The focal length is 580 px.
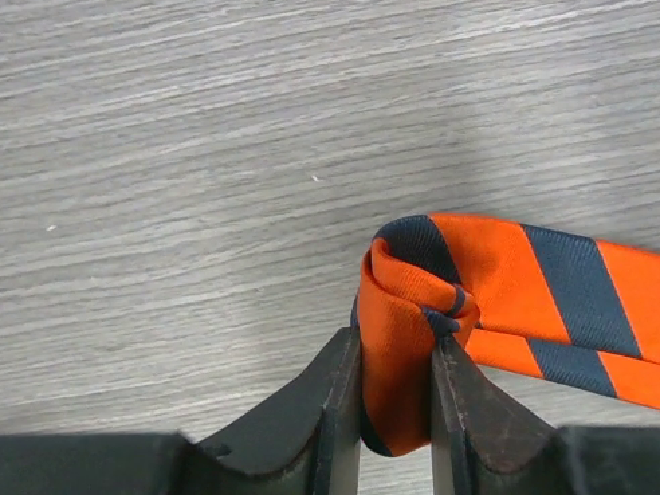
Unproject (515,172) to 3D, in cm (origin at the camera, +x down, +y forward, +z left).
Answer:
(-2.5, 18.7, -6.2)

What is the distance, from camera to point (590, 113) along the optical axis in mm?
183

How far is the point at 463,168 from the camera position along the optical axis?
19.0 centimetres

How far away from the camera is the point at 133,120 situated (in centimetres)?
20.6

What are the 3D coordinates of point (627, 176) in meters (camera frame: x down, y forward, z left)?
(-0.024, 0.182, -0.098)

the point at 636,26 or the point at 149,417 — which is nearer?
the point at 636,26

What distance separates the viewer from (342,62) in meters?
0.194

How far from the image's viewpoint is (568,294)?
0.578 ft

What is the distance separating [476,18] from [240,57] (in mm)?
79

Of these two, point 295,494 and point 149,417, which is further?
point 149,417

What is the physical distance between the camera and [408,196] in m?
0.193

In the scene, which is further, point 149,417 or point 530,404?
point 149,417

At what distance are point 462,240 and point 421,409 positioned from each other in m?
0.055

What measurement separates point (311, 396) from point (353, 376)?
24 mm

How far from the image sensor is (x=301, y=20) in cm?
19.6

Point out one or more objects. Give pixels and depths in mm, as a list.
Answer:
- small roll (413, 295): 130 mm

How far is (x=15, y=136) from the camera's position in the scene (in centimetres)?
21.2

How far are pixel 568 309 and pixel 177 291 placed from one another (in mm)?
131
